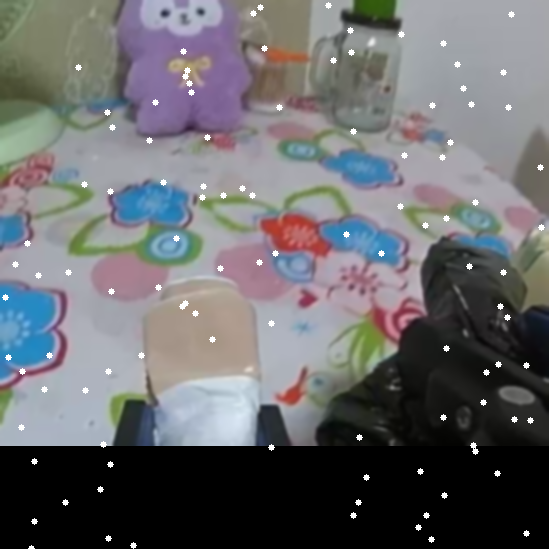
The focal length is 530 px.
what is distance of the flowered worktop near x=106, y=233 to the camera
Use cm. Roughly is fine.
39 centimeters

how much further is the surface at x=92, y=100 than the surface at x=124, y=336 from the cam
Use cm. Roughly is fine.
36 centimeters

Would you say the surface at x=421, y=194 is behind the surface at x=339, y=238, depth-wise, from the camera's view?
yes

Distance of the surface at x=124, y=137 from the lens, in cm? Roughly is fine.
55 centimeters

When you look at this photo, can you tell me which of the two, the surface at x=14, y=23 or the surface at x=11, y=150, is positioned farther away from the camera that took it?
the surface at x=11, y=150

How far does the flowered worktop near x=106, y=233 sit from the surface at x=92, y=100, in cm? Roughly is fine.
34 centimeters

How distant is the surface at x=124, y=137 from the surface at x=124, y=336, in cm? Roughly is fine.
31 centimeters

